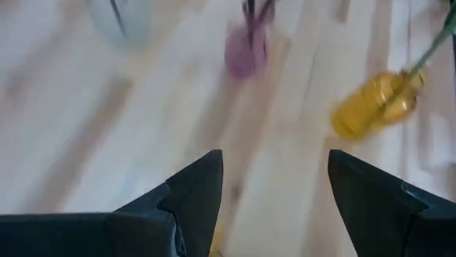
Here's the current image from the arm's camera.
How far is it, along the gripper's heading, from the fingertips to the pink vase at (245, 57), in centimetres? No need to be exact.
about 24 cm
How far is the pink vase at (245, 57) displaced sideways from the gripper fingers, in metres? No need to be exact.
left 0.02 m
